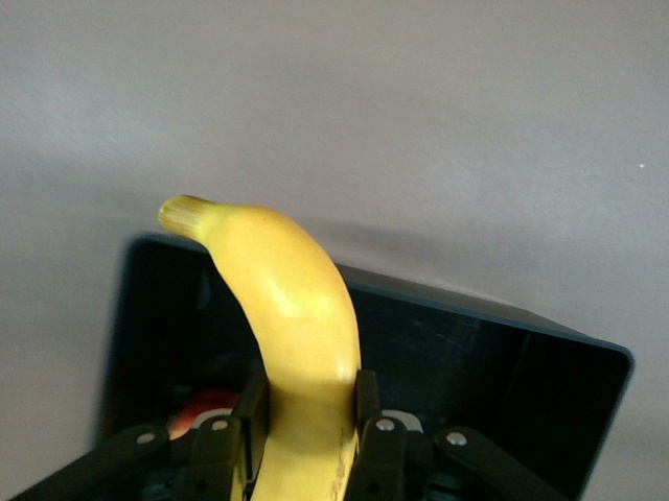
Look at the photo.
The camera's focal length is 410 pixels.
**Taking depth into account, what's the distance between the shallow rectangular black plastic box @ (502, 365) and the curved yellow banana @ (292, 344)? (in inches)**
It's about 11.1 inches.

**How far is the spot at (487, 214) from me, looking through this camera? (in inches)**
The spot at (487, 214) sits about 13.3 inches away.

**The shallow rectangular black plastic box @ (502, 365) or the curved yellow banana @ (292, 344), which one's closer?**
Should be the curved yellow banana.

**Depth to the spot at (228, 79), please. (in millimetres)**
Roughly 304 millimetres from the viewpoint.

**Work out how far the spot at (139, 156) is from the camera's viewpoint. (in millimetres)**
About 309 millimetres from the camera.

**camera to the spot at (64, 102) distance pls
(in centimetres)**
Estimated at 29.9 centimetres.

